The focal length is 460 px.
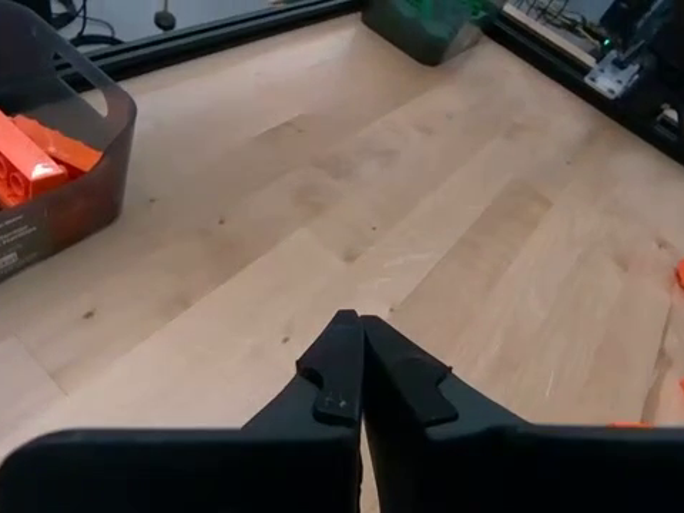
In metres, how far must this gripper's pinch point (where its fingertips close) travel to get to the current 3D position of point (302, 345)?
0.194

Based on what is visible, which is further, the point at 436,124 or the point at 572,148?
the point at 572,148

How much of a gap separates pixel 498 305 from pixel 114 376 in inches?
11.26

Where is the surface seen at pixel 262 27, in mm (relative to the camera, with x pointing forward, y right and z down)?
(503, -88, -252)

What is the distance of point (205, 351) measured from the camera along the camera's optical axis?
0.896 ft

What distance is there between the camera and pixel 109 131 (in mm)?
283

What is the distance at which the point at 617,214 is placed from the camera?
0.530 metres

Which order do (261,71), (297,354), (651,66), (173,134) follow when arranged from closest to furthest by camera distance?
(297,354)
(173,134)
(261,71)
(651,66)

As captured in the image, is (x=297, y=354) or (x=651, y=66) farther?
(x=651, y=66)

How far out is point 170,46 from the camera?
1.362 feet

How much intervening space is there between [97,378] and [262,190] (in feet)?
0.615

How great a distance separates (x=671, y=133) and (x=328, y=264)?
60.4 centimetres

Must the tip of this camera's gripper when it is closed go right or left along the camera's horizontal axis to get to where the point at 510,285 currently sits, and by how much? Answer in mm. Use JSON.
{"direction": "right", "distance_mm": 139}

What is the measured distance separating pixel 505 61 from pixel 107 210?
613 millimetres

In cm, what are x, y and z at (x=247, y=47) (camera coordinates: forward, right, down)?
(48.6, -10.1, -22.2)

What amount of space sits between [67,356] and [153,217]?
0.371 feet

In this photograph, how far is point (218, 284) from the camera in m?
0.304

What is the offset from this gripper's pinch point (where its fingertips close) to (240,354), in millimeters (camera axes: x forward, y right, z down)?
(170, -66, 40)

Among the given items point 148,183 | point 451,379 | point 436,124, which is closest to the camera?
point 451,379

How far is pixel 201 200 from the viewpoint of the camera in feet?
1.120

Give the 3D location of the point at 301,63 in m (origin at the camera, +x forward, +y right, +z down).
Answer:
(0.502, -0.045, -0.210)

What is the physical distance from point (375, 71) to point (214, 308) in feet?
1.227

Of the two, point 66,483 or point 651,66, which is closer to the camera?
point 66,483

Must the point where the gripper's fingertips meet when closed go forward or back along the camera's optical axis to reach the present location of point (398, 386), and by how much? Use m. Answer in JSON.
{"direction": "back", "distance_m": 0.039}

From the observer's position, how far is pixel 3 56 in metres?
0.296

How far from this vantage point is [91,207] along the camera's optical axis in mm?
272

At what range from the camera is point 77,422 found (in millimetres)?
227
